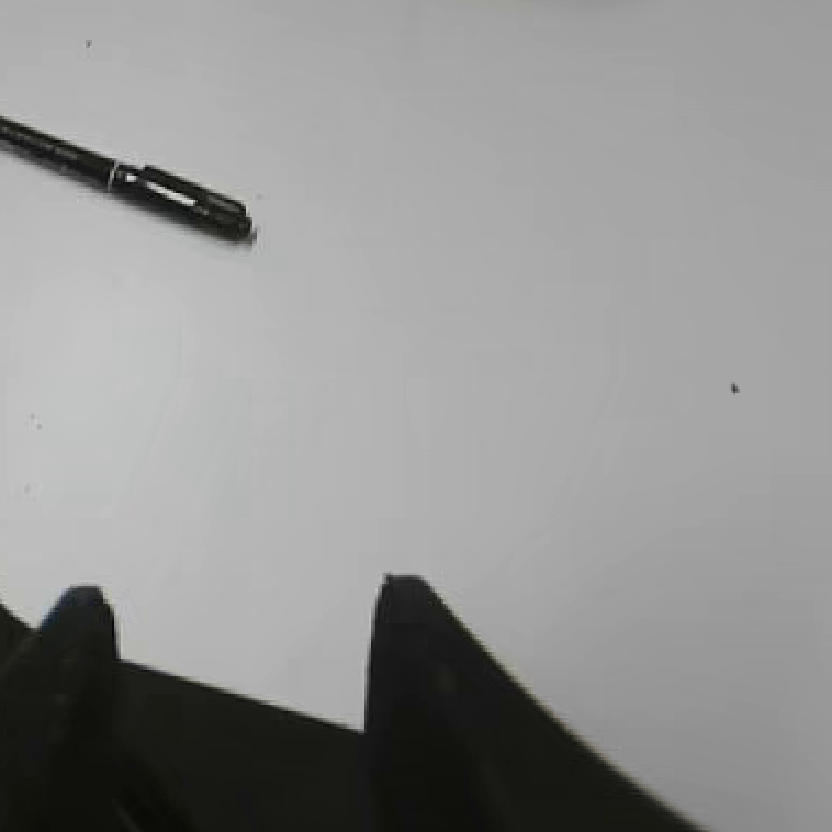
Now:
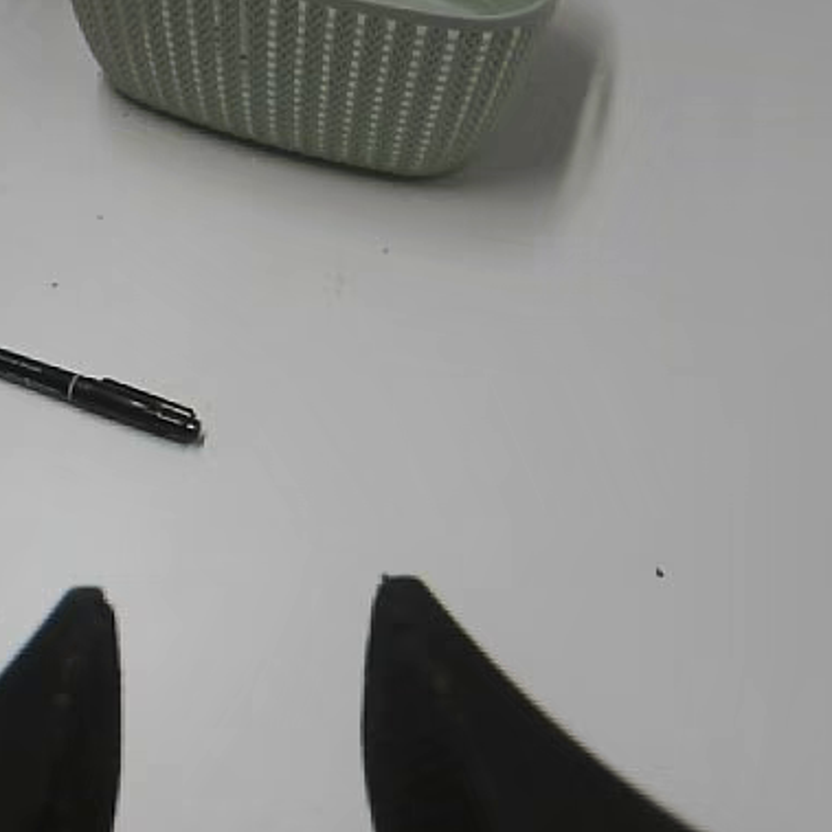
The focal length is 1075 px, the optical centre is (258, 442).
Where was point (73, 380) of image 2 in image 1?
[113, 169]
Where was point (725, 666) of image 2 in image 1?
[786, 488]
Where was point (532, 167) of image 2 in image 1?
out of view
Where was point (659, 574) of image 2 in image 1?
[732, 388]
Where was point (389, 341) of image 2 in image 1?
[458, 117]
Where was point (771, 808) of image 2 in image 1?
[812, 631]
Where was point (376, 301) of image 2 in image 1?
[446, 67]
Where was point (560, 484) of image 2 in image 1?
[634, 288]
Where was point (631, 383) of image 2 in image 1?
[725, 168]
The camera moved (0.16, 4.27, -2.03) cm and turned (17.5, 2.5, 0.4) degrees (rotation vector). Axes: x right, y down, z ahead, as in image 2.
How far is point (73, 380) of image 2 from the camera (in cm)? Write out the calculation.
In image 1: (113, 169)
Lens distortion: small
Without the rotation = (113, 169) rotated by (-17.5, -2.5, -0.4) degrees = (69, 504)
Disparity in y = 504 - 380 = 124 px
Pixels from centre = 504 - 442 = 62 px
Depth = (focal length * move down - pixels from centre * move ahead) / disparity = (1075 * 4.27 - 62 * (-2.03)) / 124 = (4590.25 - (-125.86)) / 124 = 4716.11 / 124 = 38.0 cm
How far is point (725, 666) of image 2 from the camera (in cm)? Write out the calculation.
In image 1: (786, 488)
Lens distortion: small
Without the rotation = (786, 488) rotated by (-17.5, -2.5, -0.4) degrees = (760, 824)
Disparity in y = 824 - 666 = 158 px
Pixels from centre = 824 - 442 = 382 px
Depth = (focal length * move down - pixels from centre * move ahead) / disparity = (1075 * 4.27 - 382 * (-2.03)) / 158 = (4590.25 - (-775.46)) / 158 = 5365.71 / 158 = 34.0 cm
